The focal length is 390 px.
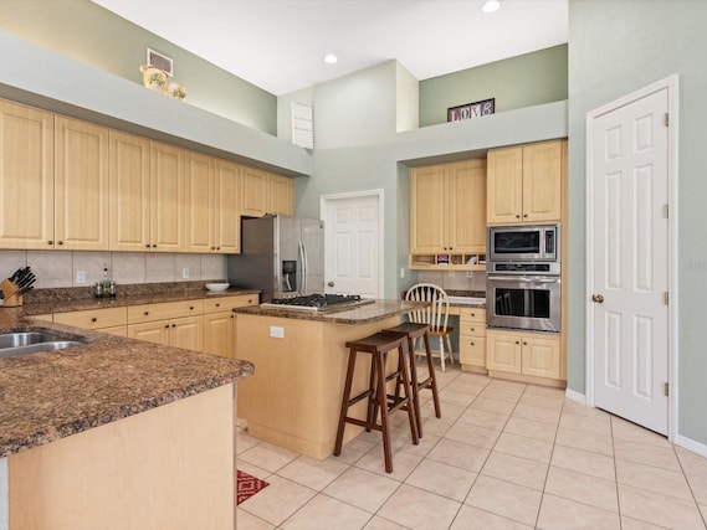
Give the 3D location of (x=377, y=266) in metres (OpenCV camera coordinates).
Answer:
(0.29, 0.02, 4.94)

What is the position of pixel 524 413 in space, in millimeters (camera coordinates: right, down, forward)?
(1414, 1235, 3333)

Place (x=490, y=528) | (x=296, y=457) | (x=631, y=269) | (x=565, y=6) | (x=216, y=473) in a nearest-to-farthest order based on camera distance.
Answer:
(x=216, y=473)
(x=490, y=528)
(x=296, y=457)
(x=631, y=269)
(x=565, y=6)

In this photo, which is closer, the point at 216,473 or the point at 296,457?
the point at 216,473

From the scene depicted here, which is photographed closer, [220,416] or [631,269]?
[220,416]

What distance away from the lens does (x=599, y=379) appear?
3.44 metres

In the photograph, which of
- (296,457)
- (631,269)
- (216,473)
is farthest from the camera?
(631,269)

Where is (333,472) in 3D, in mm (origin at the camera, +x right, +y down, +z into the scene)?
(-122, 1245, 2364)

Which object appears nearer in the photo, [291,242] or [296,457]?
[296,457]

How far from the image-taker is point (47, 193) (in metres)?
3.01

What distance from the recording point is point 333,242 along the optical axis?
209 inches

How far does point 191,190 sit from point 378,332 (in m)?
2.60

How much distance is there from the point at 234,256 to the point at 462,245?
281 cm

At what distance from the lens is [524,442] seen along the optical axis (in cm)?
280

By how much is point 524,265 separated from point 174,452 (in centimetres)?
387

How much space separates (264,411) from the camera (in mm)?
2752

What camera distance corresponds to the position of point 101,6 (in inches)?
144

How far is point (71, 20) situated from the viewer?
3.46 m

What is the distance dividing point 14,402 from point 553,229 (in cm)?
426

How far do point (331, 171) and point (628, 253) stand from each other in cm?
339

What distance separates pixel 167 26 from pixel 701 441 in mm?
5737

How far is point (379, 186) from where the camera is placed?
4893 millimetres

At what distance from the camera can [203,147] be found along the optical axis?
4029 millimetres
